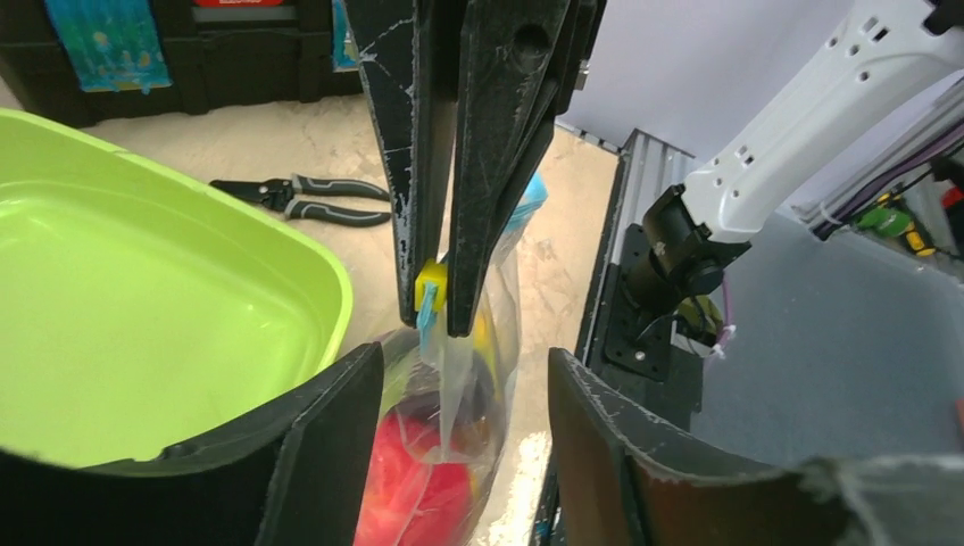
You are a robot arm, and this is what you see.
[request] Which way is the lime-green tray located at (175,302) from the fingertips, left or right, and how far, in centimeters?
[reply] left: 25.7
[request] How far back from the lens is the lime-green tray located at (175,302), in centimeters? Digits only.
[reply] 41.1
